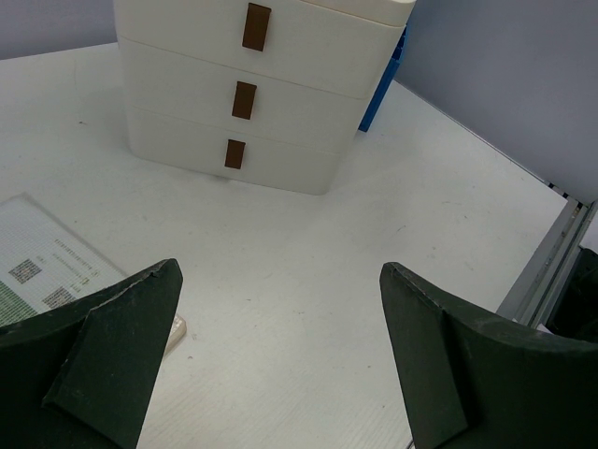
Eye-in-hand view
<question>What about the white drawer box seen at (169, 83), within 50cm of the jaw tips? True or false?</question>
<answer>True</answer>
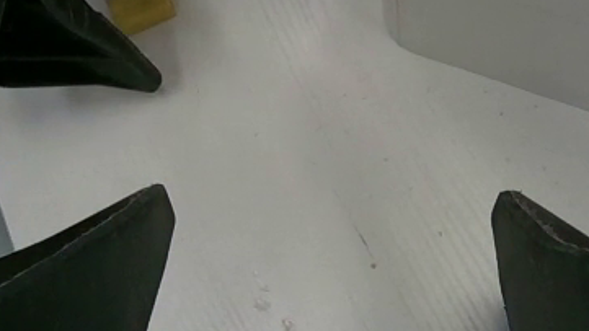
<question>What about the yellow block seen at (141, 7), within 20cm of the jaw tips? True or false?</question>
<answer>False</answer>
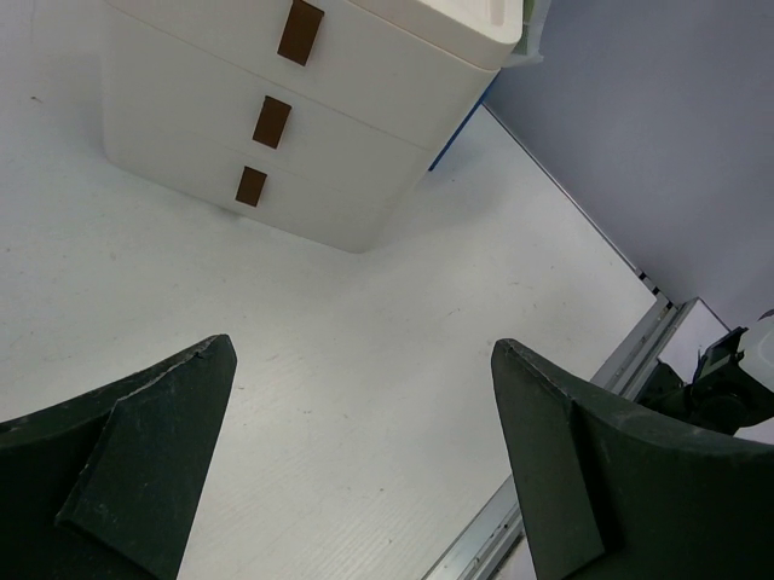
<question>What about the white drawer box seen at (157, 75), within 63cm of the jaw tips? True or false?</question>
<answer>True</answer>
